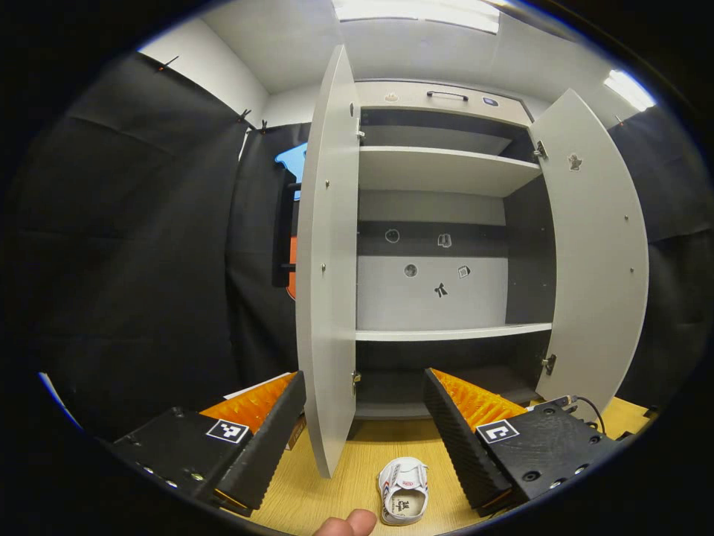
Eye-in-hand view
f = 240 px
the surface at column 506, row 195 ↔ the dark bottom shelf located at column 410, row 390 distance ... 70.0 cm
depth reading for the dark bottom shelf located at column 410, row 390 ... 49.5 cm
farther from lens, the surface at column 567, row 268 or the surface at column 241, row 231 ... the surface at column 241, row 231
